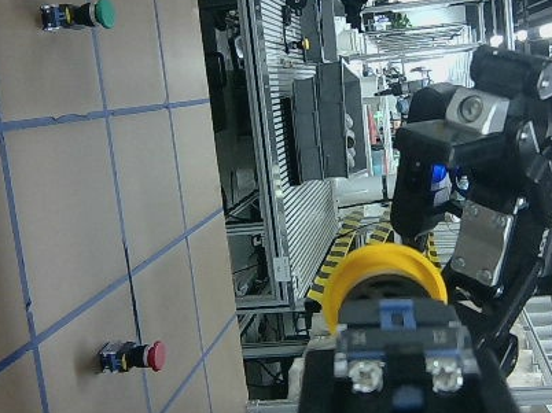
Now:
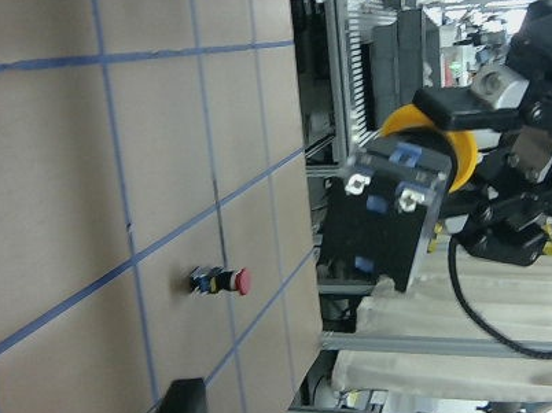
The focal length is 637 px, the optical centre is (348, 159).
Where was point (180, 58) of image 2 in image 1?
[87, 122]
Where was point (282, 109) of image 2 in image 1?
[199, 168]
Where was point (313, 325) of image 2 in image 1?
[239, 395]
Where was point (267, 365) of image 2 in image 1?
out of view
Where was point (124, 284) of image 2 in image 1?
[22, 370]
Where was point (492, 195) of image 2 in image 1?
moved
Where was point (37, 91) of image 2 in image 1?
out of view
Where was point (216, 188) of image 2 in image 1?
[127, 257]
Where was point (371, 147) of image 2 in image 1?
moved
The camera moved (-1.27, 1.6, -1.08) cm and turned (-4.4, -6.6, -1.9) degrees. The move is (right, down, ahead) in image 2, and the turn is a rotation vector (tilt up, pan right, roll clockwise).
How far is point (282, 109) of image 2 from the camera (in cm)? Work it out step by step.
Same point in image 1: (199, 168)
Lens distortion: small
With the camera's turn undone = (199, 168) rotated by (4.4, 6.6, 1.9) degrees = (275, 116)
Shift in x = 275 − 282 = -7 px, too small to triangulate
Depth by eye ≈ 131.6 cm
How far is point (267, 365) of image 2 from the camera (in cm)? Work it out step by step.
Same point in image 1: out of view, so can't triangulate
Depth by eye ≈ 118.9 cm
